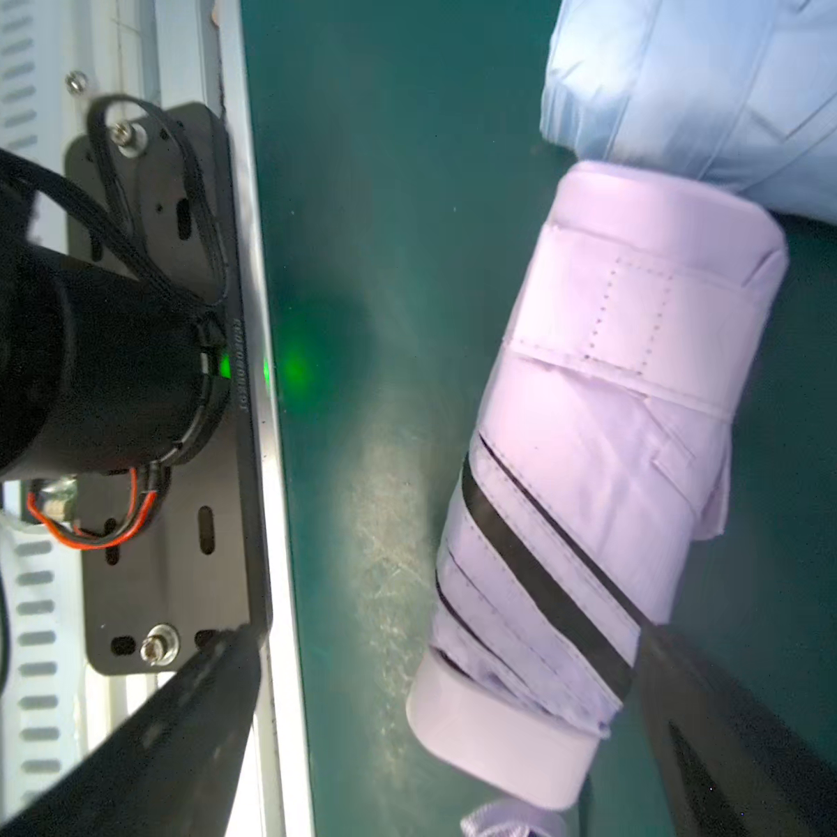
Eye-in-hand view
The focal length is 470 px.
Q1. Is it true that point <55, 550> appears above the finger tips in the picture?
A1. yes

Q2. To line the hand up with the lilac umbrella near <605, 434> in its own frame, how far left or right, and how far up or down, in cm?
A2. 4.0 centimetres to the right, 3.0 centimetres up

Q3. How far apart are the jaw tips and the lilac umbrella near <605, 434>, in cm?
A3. roughly 6.3 centimetres

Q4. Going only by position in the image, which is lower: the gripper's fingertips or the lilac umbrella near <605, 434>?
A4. the gripper's fingertips

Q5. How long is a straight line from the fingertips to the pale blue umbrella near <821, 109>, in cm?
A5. roughly 15.3 centimetres

